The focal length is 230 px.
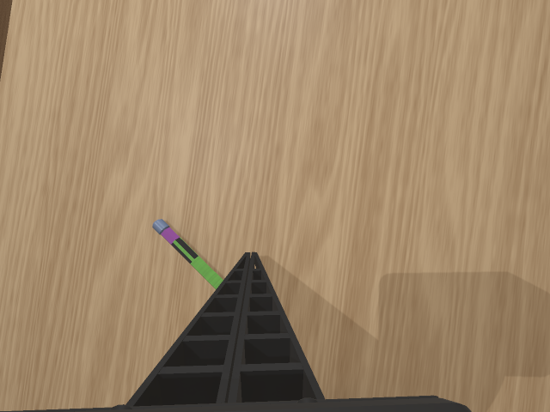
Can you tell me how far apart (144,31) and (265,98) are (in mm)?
99

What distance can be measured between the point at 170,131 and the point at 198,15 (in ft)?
0.263

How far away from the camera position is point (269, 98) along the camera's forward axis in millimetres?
145

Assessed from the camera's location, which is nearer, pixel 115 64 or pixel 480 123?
pixel 480 123

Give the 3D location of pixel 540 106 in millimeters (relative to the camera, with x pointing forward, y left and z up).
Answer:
(127, -148, 56)

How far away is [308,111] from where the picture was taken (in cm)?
14.2

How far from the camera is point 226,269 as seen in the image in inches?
5.72

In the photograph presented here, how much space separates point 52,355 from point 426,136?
0.284m

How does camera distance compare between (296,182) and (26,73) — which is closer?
(296,182)

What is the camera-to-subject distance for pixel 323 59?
142 millimetres

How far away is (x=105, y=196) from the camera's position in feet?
0.514

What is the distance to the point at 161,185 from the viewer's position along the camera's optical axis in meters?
0.152

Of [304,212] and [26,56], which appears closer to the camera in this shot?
[304,212]

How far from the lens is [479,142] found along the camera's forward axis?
0.427 feet

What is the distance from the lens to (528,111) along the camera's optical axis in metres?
0.128

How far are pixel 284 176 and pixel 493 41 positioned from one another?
0.143m

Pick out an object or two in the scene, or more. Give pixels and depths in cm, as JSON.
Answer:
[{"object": "pencil", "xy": [187, 253], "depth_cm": 14.1}]

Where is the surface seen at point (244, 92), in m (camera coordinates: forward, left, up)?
(0.147, 0.020, 0.074)
